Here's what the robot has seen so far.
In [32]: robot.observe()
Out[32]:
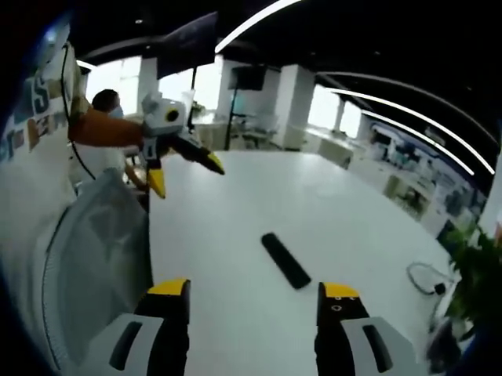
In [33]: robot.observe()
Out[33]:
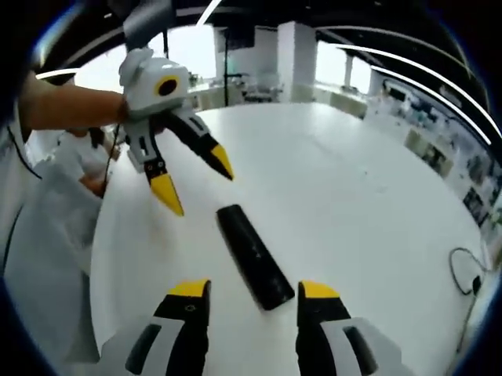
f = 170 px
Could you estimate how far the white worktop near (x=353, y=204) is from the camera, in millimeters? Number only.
265
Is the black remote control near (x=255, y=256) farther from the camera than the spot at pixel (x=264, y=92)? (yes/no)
no
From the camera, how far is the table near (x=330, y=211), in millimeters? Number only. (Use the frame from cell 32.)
537
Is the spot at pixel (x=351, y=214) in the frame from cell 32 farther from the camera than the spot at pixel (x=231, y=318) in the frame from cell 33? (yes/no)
yes
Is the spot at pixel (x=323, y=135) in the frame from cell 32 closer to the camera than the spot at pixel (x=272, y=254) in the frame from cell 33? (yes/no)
no
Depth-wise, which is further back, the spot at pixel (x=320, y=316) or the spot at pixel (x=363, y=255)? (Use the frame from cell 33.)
spot at pixel (x=363, y=255)
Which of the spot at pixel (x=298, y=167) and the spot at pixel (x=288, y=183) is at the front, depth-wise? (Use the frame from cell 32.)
spot at pixel (x=288, y=183)
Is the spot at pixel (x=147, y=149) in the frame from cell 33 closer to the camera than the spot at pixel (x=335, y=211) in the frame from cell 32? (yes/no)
yes
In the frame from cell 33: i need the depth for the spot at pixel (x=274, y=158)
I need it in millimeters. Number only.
362
